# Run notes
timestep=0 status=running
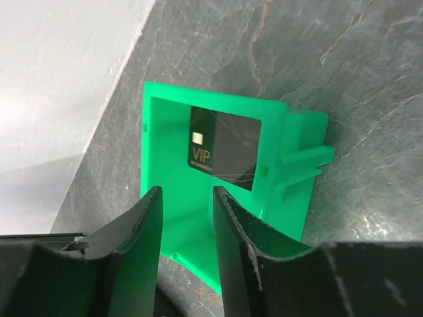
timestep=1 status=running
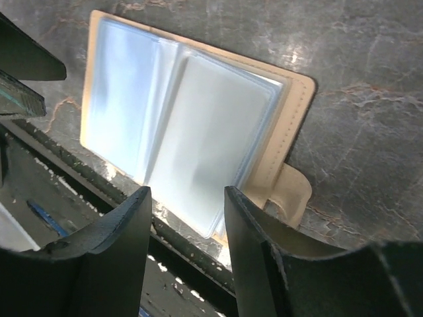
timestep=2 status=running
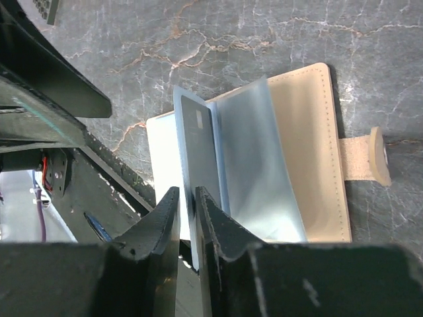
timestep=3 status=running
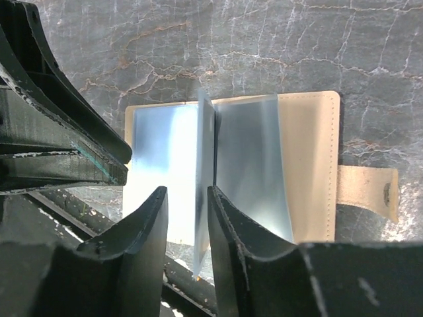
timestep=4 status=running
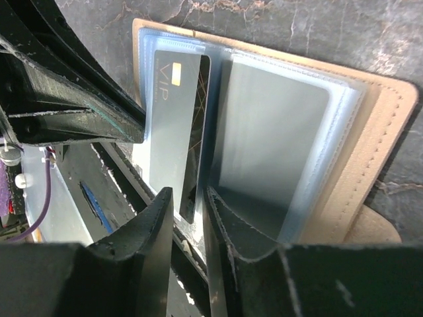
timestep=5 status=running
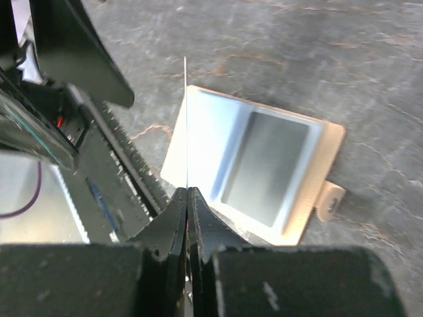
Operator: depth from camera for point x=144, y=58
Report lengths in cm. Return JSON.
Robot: {"answer_cm": 35.8}
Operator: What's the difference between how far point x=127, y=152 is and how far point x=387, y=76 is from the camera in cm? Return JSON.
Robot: {"answer_cm": 16.2}
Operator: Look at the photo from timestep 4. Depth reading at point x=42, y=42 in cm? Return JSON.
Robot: {"answer_cm": 15.2}
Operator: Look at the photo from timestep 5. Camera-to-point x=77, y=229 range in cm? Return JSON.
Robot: {"answer_cm": 40.4}
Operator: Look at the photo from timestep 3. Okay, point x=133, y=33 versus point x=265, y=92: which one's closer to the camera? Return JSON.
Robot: {"answer": "point x=265, y=92"}
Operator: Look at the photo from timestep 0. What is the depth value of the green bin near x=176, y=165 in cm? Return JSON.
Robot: {"answer_cm": 24.4}
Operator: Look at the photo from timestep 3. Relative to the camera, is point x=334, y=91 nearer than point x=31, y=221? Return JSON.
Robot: {"answer": true}
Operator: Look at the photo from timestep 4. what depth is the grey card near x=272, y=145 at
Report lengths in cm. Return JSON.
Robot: {"answer_cm": 12.0}
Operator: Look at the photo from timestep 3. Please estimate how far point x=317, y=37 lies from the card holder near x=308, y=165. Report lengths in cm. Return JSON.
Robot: {"answer_cm": 7.4}
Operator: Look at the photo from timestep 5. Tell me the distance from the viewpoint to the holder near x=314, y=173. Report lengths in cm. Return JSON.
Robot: {"answer_cm": 22.0}
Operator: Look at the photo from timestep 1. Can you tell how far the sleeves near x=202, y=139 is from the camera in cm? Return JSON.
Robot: {"answer_cm": 16.0}
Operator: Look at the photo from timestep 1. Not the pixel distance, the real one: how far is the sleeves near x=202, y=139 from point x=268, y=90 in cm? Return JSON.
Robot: {"answer_cm": 4.5}
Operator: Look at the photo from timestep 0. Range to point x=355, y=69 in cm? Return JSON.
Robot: {"answer_cm": 18.5}
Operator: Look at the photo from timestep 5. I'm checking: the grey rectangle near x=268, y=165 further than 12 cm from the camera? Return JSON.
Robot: {"answer": true}
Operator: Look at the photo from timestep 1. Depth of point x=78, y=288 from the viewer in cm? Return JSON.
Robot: {"answer_cm": 5.1}
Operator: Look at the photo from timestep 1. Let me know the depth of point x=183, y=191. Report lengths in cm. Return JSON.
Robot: {"answer_cm": 17.4}
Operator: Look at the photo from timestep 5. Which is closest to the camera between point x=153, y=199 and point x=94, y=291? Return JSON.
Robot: {"answer": "point x=94, y=291"}
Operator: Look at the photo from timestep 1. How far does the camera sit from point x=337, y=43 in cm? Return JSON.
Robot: {"answer_cm": 12.0}
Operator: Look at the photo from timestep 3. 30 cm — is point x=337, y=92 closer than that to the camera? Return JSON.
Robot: {"answer": true}
